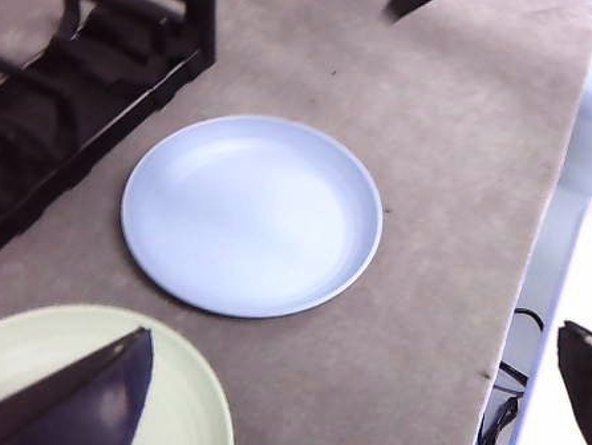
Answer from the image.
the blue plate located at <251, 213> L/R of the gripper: left
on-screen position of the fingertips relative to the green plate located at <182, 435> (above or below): above
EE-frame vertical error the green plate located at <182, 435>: 0.182 metres down
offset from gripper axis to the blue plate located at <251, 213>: 0.087 metres left, 0.094 metres down
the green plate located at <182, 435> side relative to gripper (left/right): left
